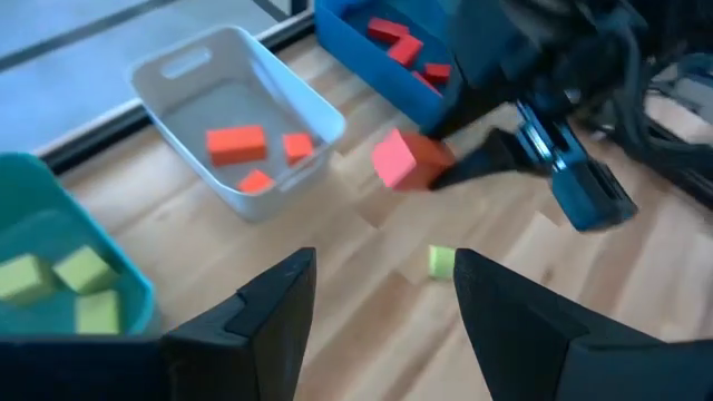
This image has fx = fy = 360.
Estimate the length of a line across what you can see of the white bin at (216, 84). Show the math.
True span ≈ 14.7 cm
Opposite edges: (188, 162), (285, 65)
Span in the image = √((285 − 188)² + (162 − 65)²) = 137 px
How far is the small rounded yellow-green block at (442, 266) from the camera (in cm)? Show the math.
True span ≈ 3.5 cm
Opposite edges: (442, 246), (442, 279)
Span in the image = 279 − 246 = 33 px
Distance from the camera = focal length × true span ÷ span in the image = 360 × 3.5 ÷ 33 = 38.2 cm
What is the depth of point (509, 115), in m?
0.532
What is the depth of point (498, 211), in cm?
45.0
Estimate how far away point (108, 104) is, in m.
1.401
